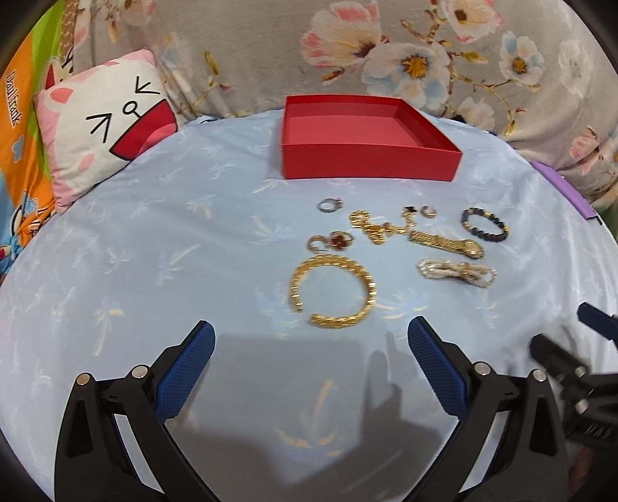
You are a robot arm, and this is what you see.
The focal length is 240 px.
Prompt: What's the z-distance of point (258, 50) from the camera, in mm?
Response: 388 millimetres, roughly.

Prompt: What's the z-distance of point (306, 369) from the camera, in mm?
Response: 126 millimetres, roughly.

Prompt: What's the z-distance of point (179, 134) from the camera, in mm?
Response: 416 millimetres, roughly.

